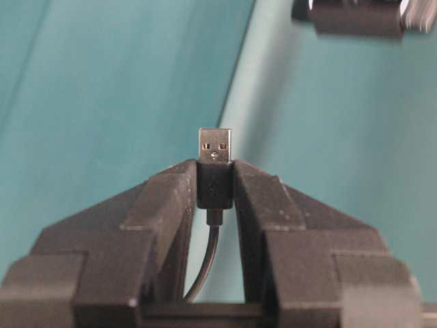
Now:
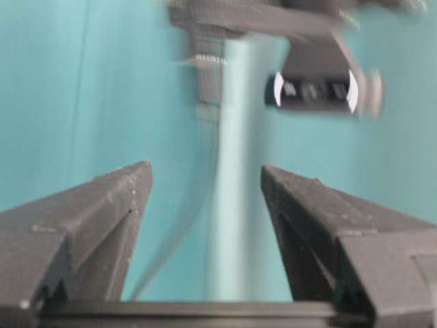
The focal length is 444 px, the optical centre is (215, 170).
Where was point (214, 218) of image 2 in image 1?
hidden
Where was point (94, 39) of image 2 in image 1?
out of view
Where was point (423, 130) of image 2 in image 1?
out of view
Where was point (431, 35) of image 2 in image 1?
out of view
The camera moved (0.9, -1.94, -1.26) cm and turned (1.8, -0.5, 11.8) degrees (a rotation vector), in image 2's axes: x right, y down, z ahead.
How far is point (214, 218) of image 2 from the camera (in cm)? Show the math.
Match in image 1: hidden, so can't triangulate
Estimated depth ~ 55.7 cm
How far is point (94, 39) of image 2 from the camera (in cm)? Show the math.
Match in image 1: out of view, so can't triangulate
Estimated depth ~ 37.7 cm
